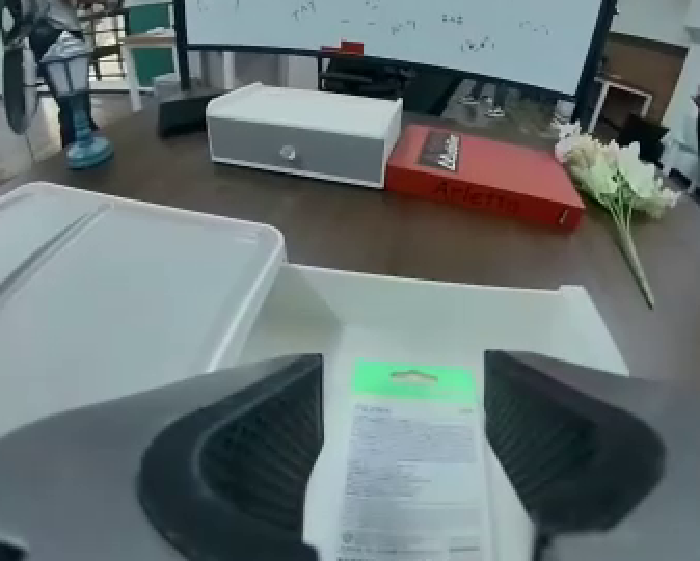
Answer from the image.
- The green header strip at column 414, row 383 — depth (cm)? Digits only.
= 17.7
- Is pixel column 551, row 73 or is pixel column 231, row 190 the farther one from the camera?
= pixel column 551, row 73
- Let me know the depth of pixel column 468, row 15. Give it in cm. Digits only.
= 54.0
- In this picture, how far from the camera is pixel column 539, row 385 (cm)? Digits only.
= 7.3
